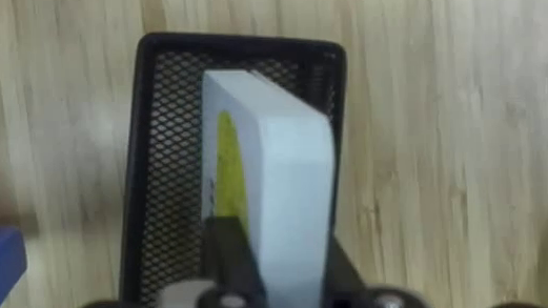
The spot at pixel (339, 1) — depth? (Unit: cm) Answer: 28.6 cm
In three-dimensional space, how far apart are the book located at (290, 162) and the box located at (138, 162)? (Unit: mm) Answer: 92 mm
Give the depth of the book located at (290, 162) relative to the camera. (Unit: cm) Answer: 14.7 cm
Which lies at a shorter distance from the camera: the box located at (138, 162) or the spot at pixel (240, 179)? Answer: the spot at pixel (240, 179)
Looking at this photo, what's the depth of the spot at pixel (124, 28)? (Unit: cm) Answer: 27.8 cm
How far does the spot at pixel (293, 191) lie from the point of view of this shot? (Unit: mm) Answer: 148 mm
